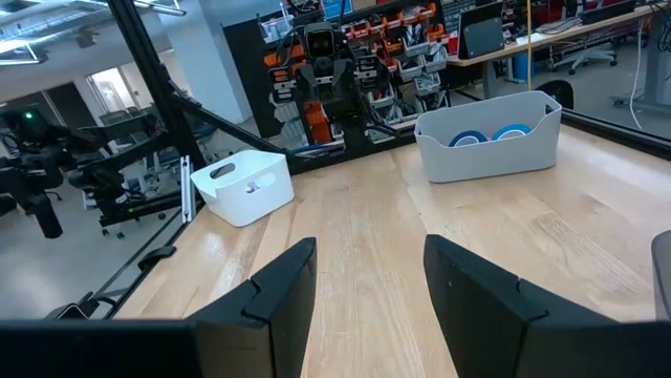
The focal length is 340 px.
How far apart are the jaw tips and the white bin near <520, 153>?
Measured at the fingertips, my distance to the white bin near <520, 153> is 432 millimeters.

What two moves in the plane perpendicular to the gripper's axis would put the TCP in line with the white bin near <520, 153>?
To center the white bin near <520, 153> on the tool axis, the gripper moves 240 millimeters right and 58 millimeters down.

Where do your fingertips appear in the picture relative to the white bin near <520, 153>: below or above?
In the picture, the fingertips are below the white bin near <520, 153>.

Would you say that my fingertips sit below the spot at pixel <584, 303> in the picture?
No.

